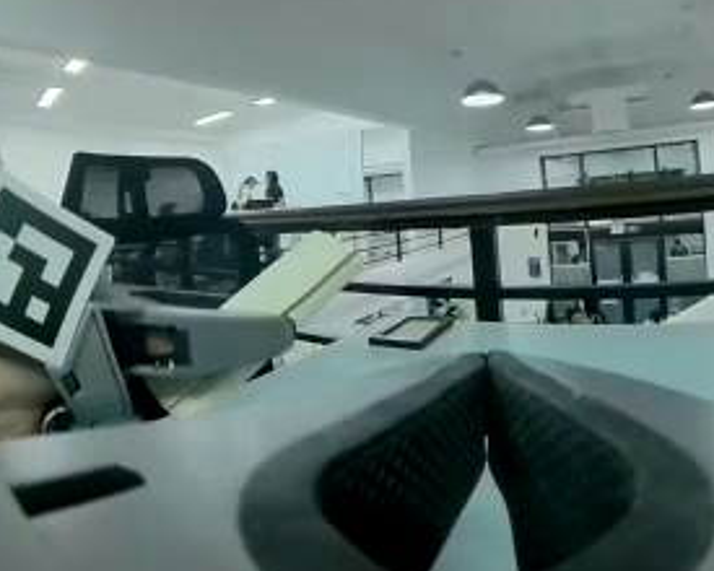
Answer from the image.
the depth at point [403, 219]?
Options: 98.4 centimetres | 45.5 centimetres | 212.8 centimetres | 459.9 centimetres
=> 98.4 centimetres
Which is closer: point [655, 356], point [382, 367]?
Options: point [382, 367] | point [655, 356]
=> point [655, 356]
Estimate depth: point [447, 1].
Options: 1849.0 centimetres | 329.2 centimetres | 1040.1 centimetres | 585.1 centimetres
=> 329.2 centimetres
Point [595, 167] nearer to the lens than point [684, 40]?
Options: Yes | No
=> No
What's the camera's distance to point [416, 221]?
Options: 246.1 centimetres | 60.4 centimetres | 96.5 centimetres | 154.1 centimetres
=> 96.5 centimetres
